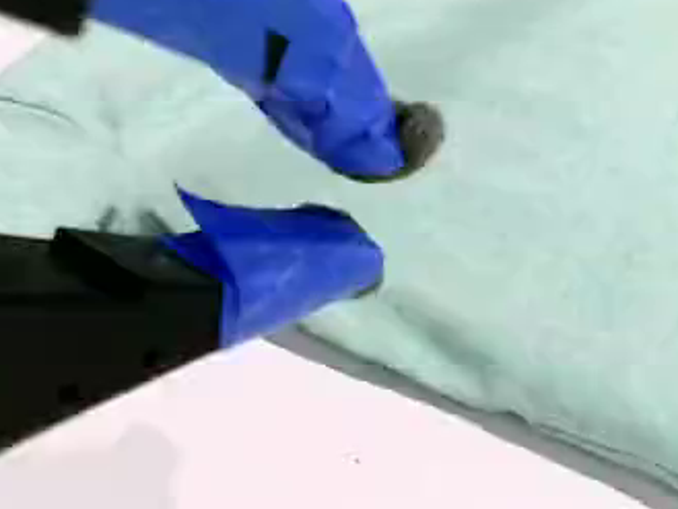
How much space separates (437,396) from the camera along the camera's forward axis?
0.524 ft

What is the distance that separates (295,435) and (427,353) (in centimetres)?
2.9

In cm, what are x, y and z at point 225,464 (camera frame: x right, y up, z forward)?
(-1.9, -3.9, 15.3)

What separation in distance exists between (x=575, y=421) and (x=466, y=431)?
0.02m

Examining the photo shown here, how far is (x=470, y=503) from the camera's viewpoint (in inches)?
5.54

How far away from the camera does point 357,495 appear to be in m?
0.14

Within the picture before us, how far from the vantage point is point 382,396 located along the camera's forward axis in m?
0.16

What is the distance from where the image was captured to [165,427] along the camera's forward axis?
16.1 cm

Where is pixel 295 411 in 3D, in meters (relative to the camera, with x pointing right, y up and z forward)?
(-0.008, -0.031, 0.161)

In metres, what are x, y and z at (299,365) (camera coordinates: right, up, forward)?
(-0.007, -0.023, 0.170)

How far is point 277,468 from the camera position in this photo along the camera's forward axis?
0.15 meters

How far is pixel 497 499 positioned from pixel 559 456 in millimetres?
14

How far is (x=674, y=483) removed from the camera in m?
0.14

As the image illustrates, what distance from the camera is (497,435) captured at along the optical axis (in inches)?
5.94

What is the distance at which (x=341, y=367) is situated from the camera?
0.552ft
